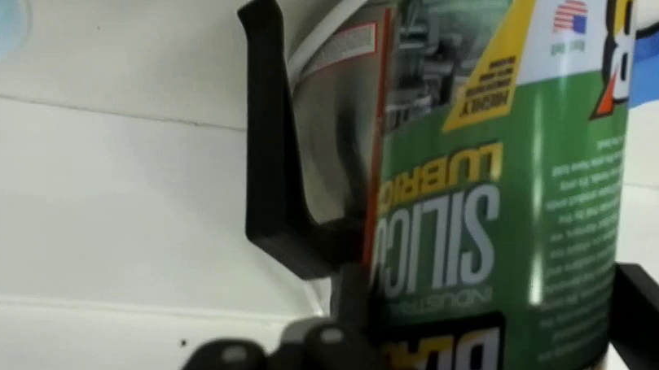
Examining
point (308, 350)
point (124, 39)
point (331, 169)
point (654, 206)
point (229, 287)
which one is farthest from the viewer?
point (654, 206)

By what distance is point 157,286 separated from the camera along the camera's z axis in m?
0.441

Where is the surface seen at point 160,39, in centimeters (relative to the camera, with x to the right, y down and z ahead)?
(-10.7, -9.2, 39.9)

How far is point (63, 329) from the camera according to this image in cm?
41.8

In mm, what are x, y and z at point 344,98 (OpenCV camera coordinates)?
(9, -45, 319)

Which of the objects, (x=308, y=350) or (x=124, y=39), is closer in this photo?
(x=308, y=350)

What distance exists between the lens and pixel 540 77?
126 millimetres

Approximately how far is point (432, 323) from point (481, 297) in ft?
0.040

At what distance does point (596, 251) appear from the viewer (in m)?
0.130

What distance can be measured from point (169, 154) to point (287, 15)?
17.1cm

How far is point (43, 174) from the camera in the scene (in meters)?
0.459

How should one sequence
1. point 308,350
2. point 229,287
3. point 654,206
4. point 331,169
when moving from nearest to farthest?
1. point 308,350
2. point 331,169
3. point 229,287
4. point 654,206

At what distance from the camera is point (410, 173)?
13.4cm

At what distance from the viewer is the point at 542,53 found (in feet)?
0.412

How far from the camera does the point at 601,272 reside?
13.2 centimetres

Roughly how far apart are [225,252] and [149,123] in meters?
0.122

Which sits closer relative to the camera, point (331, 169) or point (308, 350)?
point (308, 350)

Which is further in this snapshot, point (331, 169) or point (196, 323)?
point (196, 323)

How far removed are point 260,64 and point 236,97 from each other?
0.605 ft

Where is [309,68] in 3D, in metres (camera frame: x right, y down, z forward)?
(-0.011, -0.065, 0.342)

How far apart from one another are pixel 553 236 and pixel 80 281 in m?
0.384

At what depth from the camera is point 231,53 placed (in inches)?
16.06

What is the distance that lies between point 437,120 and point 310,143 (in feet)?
0.651
